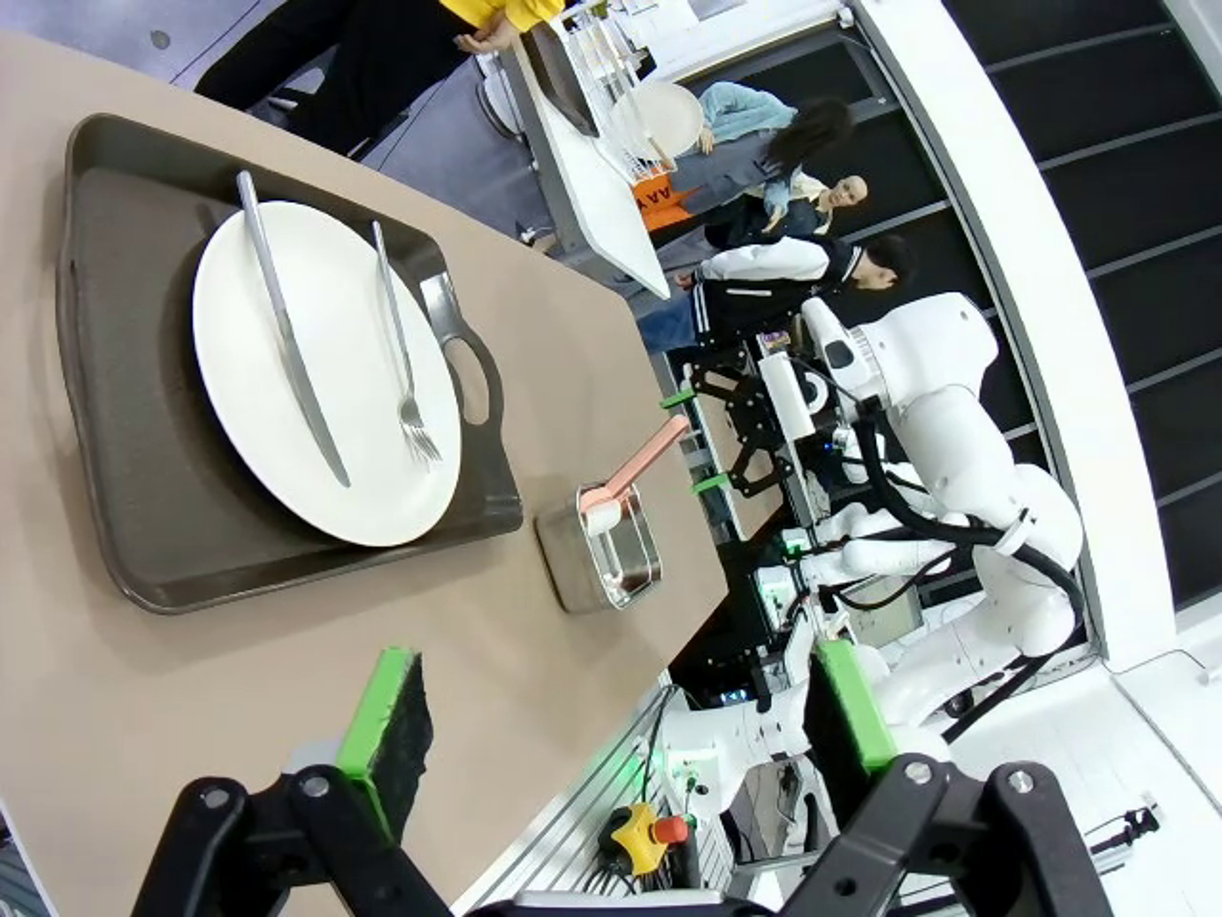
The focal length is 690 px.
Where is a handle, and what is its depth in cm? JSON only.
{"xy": [676, 425], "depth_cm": 69.1}
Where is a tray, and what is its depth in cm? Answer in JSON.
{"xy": [193, 533], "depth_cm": 31.5}
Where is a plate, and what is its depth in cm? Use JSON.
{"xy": [673, 113], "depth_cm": 177.1}
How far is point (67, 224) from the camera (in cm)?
26.0
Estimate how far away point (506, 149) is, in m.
3.510
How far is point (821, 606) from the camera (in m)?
2.380
